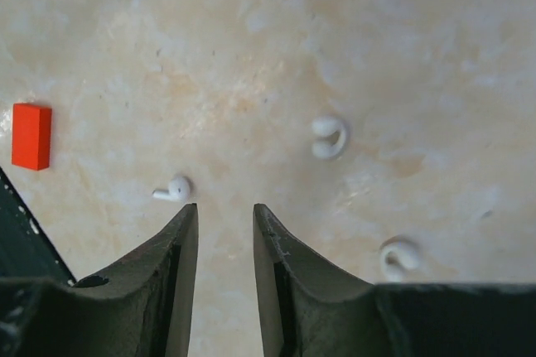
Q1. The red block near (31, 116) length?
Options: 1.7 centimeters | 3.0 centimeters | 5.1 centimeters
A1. 5.1 centimeters

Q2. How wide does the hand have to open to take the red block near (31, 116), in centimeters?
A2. 2.9 centimeters

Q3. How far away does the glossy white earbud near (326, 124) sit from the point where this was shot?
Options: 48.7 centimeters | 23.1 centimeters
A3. 23.1 centimeters

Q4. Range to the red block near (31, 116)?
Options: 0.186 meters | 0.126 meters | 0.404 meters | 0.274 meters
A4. 0.274 meters

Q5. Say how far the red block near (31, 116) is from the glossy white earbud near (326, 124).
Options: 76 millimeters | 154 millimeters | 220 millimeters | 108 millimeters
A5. 220 millimeters

